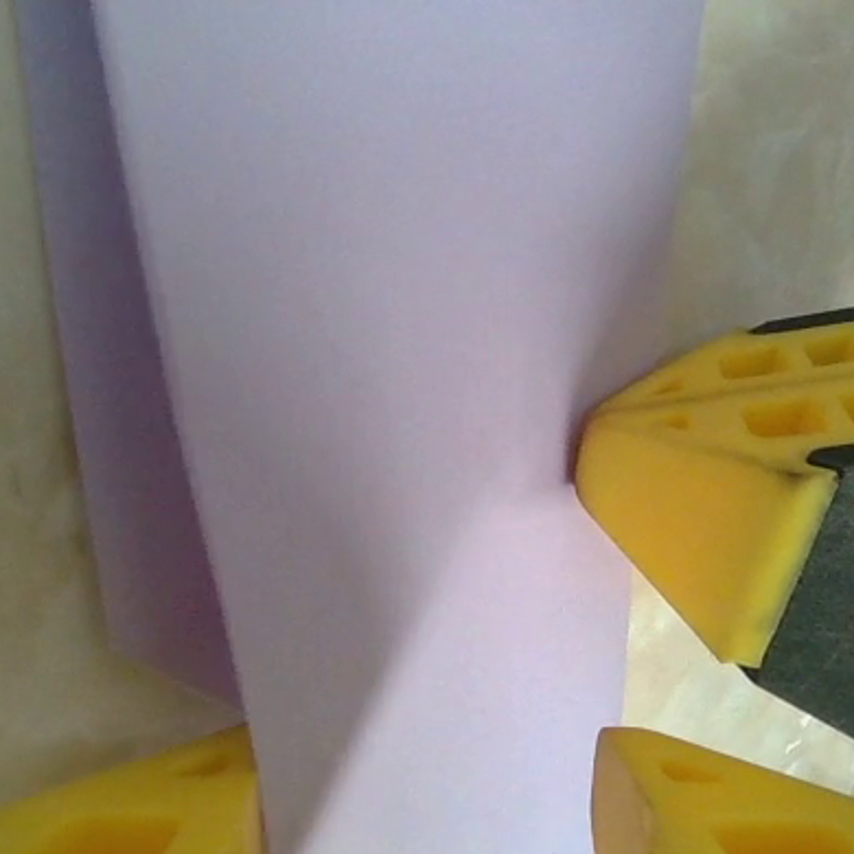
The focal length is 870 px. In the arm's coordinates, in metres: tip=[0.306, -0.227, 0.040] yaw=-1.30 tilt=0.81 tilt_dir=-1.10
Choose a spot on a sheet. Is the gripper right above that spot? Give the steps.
Sheet: at (410, 250)
Where the gripper would land: (339, 700)
Error right in the image ≈ 0.014 m
Error up in the image ≈ 0.053 m
Image right, in the arm's axes = (cos(yaw), sin(yaw)) = (cos(-1.30), sin(-1.30)) = (0.267, -0.964)
Image up, in the arm's axes = (-sin(yaw), cos(yaw)) = (0.964, 0.267)
Move = error right × image right + error up × image up = 0.014 × (0.267, -0.964) + 0.053 × (0.964, 0.267) = (0.055, 0.001) m
Target = tip + move = (0.306, -0.227) + (0.055, 0.001) = (0.361, -0.226) m
Length of the move = √(0.055² + 0.001²) = 0.055 m
Lined up (within 0.02 m)? 0.055 ≥ 0.02, so no
